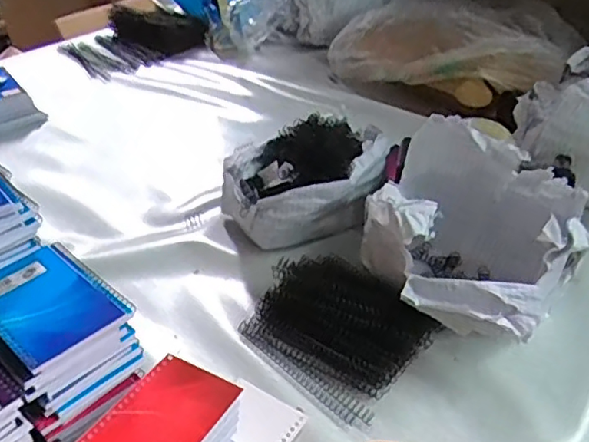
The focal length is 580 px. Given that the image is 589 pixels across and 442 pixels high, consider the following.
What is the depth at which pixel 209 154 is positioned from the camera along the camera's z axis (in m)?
0.971

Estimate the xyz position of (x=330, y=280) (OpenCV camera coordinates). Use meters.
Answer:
(0.037, 0.061, 0.596)

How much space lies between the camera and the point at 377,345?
539 mm

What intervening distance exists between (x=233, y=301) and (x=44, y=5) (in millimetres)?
1467

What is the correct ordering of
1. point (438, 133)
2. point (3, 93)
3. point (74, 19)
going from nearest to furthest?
1. point (438, 133)
2. point (3, 93)
3. point (74, 19)

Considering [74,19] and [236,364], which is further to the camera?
[74,19]

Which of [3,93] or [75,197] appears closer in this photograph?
[75,197]

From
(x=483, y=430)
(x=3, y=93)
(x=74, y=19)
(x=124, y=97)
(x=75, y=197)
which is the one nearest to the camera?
(x=483, y=430)

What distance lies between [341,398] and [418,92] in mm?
659

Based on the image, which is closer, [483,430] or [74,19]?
[483,430]

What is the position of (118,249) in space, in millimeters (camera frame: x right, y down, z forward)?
(-215, 34, 701)

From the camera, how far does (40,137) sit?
97.6cm

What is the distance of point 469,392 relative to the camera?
1.738 feet

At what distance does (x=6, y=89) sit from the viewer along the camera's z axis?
1.000 metres

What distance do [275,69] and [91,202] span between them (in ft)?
1.988

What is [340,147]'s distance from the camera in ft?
2.174

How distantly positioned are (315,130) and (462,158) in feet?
0.550

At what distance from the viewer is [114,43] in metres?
1.322

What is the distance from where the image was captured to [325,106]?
3.363 ft

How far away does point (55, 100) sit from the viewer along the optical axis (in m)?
1.162

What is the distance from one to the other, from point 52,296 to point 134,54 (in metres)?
0.915

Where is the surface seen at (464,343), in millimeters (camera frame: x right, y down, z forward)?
(166, 119, 564)

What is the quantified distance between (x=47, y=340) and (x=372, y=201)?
13.79 inches
